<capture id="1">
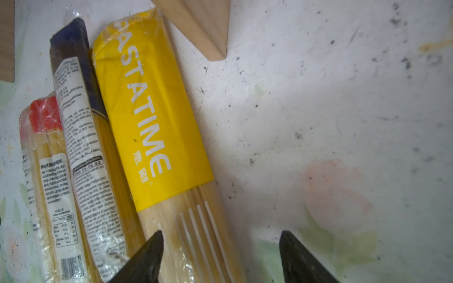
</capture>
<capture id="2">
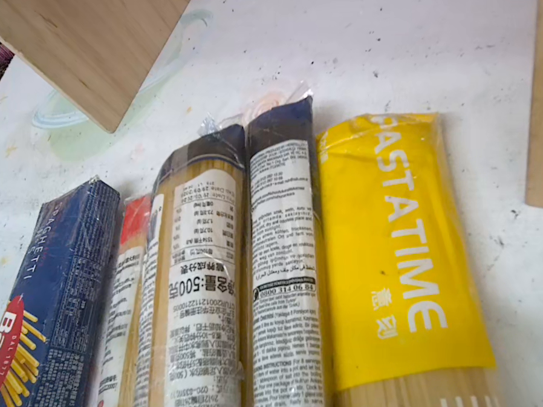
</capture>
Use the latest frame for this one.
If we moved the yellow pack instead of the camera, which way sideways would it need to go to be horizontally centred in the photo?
left
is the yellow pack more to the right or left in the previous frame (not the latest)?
left
